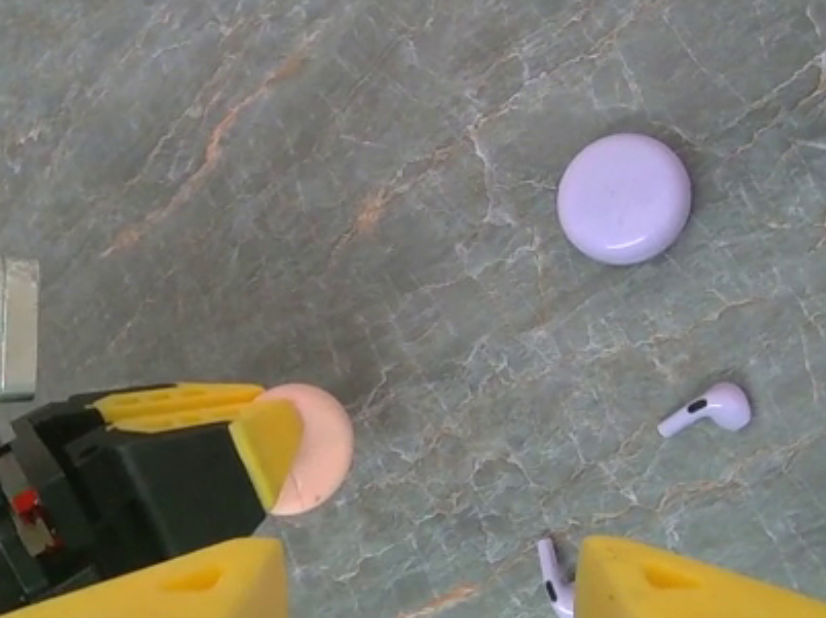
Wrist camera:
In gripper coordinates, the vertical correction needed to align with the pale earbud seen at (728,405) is 9 cm down.
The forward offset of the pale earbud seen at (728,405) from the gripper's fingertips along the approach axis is 15 cm.
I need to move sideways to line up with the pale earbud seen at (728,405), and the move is 10 cm to the right.
